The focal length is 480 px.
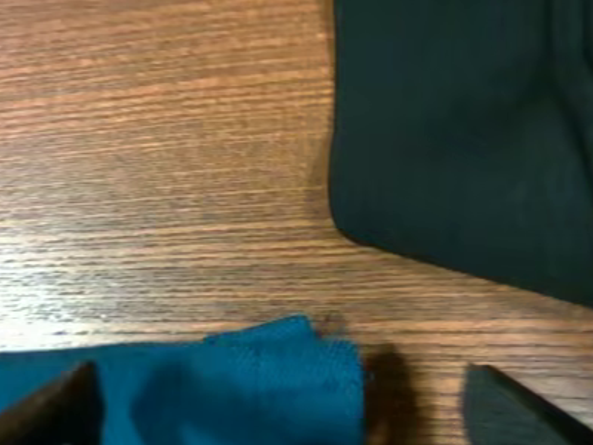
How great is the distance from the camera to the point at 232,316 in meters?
0.12

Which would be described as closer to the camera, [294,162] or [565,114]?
[565,114]

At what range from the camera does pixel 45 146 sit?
0.14 meters

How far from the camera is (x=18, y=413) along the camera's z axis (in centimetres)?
7.0

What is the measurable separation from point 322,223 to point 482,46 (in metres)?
0.06

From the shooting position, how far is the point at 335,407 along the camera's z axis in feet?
0.33

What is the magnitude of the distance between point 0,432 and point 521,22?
12.7 centimetres

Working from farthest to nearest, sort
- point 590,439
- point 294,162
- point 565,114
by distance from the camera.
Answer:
point 294,162 → point 565,114 → point 590,439

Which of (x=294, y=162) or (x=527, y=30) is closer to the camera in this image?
(x=527, y=30)

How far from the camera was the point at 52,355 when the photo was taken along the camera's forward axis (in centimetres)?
12.4

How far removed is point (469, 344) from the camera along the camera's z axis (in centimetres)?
11.4

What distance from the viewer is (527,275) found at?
0.322ft

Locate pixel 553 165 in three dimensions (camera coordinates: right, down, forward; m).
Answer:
(0.050, -0.011, 0.094)

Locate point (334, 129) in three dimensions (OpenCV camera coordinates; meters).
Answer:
(0.010, -0.025, 0.127)

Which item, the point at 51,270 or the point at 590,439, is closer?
the point at 590,439

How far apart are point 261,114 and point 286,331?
0.06 metres

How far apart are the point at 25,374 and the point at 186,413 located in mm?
45

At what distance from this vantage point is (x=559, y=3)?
10.8 centimetres

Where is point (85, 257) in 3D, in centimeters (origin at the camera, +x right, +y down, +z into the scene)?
(-5.8, 0.9, 13.1)

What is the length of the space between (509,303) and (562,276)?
0.92 inches

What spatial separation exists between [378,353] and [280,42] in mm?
91

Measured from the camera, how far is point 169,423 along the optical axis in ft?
0.37

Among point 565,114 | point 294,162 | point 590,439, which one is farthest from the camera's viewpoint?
point 294,162
